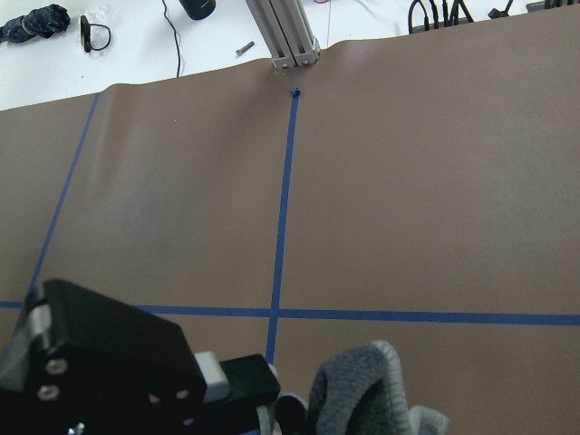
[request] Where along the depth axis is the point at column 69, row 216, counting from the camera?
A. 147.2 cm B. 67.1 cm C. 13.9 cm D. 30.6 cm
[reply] B
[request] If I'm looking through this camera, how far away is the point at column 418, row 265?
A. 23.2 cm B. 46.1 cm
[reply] B
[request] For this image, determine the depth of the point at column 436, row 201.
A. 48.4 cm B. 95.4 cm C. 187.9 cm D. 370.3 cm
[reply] A
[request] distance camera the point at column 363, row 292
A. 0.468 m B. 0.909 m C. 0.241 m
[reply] A
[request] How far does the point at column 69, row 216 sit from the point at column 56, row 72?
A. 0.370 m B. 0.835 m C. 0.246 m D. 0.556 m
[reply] D
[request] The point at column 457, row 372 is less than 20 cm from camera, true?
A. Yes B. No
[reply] B
